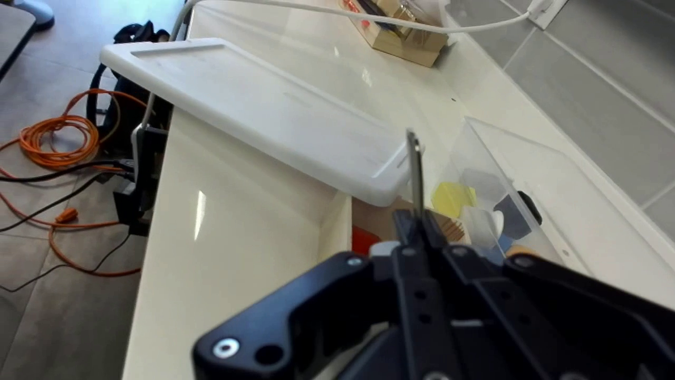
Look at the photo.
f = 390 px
- range to the spot at <7, 120>: 53.2 in
- viewer distance to the spot at <193, 270>: 11.4 in
- true distance the spot at <193, 270> to the spot at <74, 20>: 87.3 in
- camera proximity the spot at <194, 269> vs the spot at <299, 40>: The spot at <194, 269>
- the spot at <40, 191> camera distance: 47.8 in
